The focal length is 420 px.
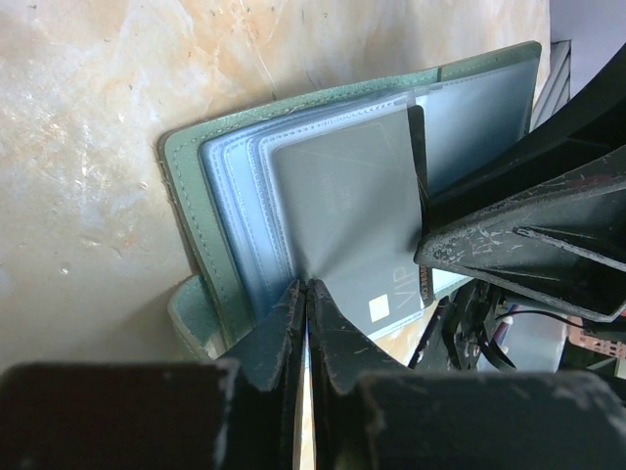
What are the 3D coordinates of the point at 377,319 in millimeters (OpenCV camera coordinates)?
(26, 34, 170)

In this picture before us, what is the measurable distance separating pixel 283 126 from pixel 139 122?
0.136ft

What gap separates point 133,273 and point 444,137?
0.370 feet

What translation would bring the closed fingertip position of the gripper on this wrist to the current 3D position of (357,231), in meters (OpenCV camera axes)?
(0.019, -0.021, 0.002)

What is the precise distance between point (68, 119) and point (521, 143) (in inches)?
5.99

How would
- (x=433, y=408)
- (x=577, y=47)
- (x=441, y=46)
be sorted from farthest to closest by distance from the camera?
(x=577, y=47) > (x=441, y=46) > (x=433, y=408)

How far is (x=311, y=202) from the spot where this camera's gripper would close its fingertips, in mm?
32

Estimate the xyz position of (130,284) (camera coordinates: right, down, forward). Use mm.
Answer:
(-48, 13, 109)

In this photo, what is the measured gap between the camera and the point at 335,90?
13.8cm

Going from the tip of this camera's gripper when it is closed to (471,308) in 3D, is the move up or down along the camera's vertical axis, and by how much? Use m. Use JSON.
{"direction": "down", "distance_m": 0.034}

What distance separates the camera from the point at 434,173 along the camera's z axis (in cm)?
15.7

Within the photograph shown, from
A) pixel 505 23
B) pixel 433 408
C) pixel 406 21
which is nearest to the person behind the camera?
pixel 433 408

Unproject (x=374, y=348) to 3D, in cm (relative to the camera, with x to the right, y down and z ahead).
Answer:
(1.2, 2.3, 8.6)

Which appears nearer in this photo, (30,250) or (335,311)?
(30,250)

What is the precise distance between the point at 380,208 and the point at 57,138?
0.101 metres

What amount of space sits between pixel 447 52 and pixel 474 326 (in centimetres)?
19.0

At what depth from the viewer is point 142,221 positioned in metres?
0.109

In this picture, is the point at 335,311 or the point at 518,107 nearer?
the point at 335,311

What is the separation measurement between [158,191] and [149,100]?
23 millimetres

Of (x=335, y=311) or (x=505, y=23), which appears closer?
(x=335, y=311)

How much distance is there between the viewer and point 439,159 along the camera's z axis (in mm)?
156

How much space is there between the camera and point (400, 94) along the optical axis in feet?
0.453

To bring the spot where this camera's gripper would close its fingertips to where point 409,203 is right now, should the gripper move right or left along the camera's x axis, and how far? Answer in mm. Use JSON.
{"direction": "right", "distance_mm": 38}

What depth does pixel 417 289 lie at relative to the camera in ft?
0.573

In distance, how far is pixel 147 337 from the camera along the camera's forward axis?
11.5cm

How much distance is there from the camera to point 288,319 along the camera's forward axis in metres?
0.104

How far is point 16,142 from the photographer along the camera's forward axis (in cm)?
8.5
